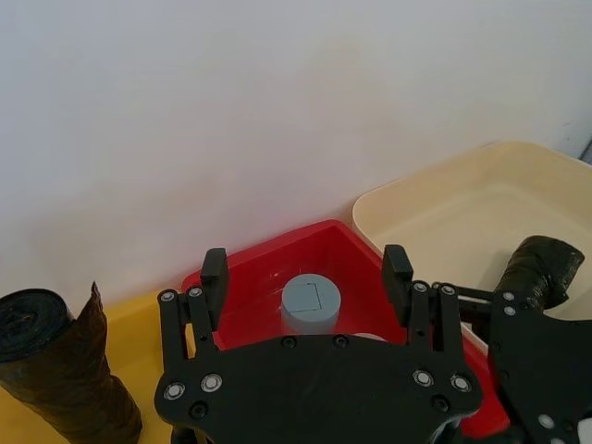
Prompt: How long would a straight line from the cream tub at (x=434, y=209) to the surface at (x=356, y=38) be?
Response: 290 mm.

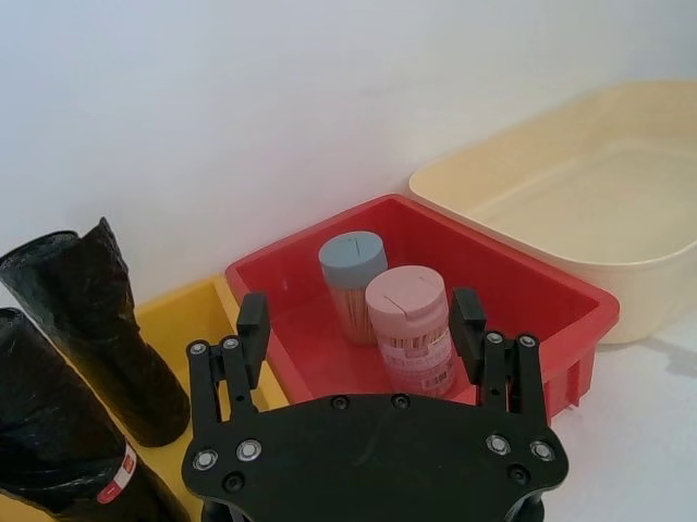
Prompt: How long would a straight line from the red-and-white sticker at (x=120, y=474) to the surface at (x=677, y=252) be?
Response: 324 mm.

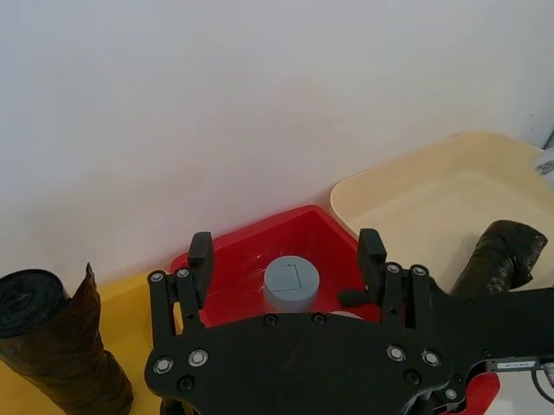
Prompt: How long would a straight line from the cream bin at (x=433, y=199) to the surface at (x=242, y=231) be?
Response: 322 mm.

